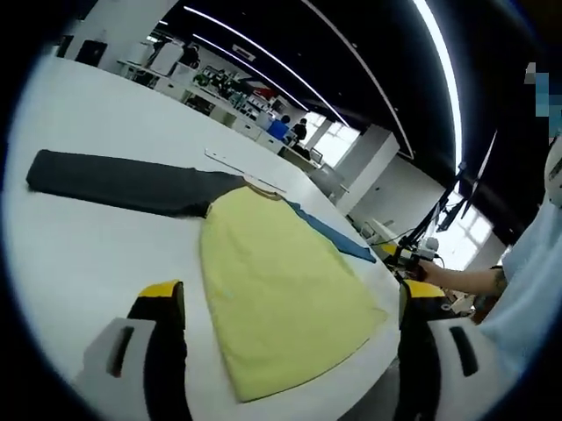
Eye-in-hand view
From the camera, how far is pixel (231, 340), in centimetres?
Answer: 12.7 centimetres
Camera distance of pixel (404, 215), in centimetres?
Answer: 420.0 centimetres
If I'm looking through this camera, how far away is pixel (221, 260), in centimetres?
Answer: 20.4 centimetres
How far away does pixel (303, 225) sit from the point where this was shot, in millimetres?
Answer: 458 millimetres
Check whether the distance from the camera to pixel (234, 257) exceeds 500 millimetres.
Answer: no
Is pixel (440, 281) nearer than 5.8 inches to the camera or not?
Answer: no
